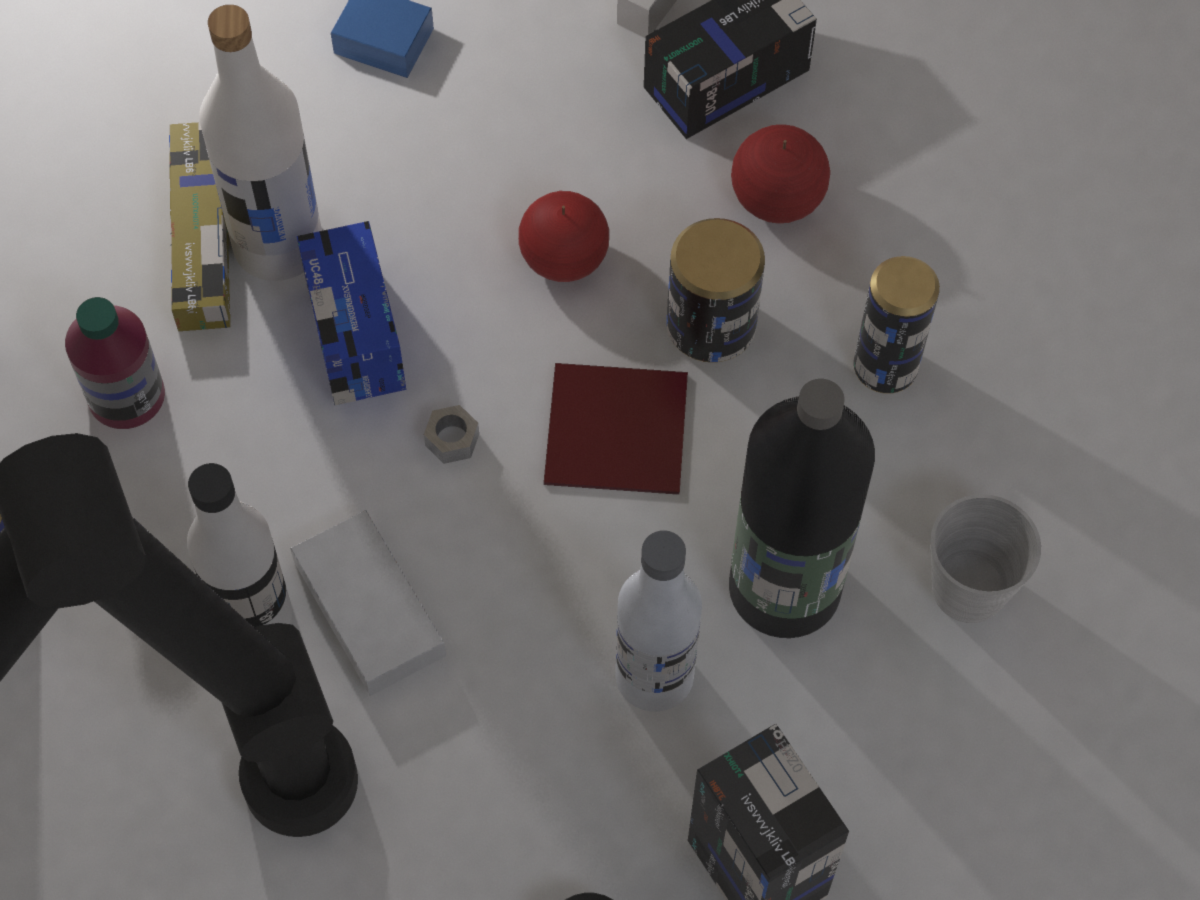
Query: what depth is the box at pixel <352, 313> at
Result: ~1.82 m
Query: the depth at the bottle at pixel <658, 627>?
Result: ~1.62 m
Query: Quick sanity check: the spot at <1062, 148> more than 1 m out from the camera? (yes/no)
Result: Yes
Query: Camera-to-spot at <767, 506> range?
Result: ~1.60 m
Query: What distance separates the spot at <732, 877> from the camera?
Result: ~1.63 m
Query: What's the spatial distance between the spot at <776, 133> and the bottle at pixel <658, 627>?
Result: ~0.49 m
